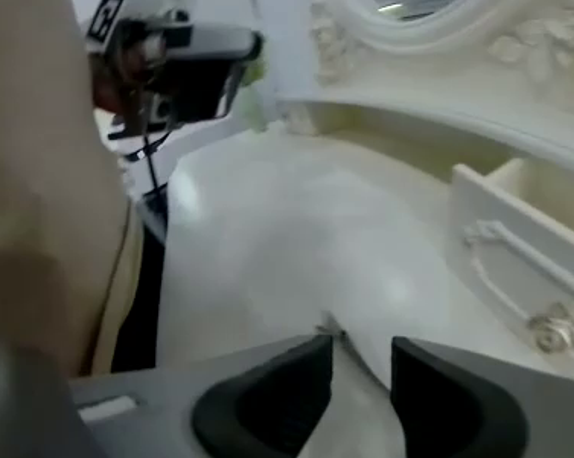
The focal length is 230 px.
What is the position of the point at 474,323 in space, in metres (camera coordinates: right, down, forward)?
(0.114, 0.063, 0.107)

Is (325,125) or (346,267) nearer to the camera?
(346,267)

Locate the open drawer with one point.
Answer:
(559,277)

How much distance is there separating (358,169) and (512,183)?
0.200m

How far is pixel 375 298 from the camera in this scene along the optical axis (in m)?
0.152

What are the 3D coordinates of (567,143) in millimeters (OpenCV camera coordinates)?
(159, -53, 65)

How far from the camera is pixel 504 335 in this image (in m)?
0.092

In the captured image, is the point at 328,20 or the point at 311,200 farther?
the point at 328,20

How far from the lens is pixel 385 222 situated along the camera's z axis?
20.3 centimetres

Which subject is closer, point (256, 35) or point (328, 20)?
point (256, 35)

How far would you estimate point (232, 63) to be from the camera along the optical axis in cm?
17.6

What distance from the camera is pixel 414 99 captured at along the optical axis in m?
0.198

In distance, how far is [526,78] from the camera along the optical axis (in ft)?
0.409

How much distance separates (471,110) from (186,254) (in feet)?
1.069

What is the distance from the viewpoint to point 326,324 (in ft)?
0.496

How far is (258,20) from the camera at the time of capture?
0.888 meters

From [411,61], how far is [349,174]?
0.198 metres

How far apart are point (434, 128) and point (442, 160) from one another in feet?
0.157
